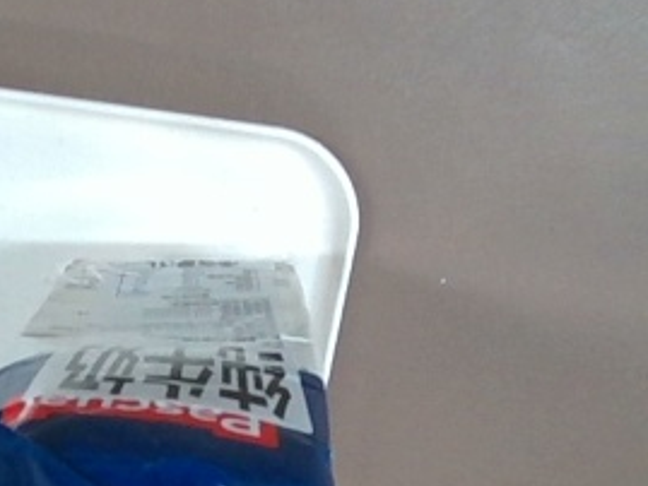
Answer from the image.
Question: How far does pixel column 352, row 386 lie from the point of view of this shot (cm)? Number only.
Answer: 36.5

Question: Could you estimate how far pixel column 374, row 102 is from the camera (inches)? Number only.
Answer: 13.5

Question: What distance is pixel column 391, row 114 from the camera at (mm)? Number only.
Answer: 344

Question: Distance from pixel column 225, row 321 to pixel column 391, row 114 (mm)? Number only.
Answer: 146

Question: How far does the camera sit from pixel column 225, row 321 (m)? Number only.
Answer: 0.222

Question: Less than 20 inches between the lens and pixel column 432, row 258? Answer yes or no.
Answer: Yes

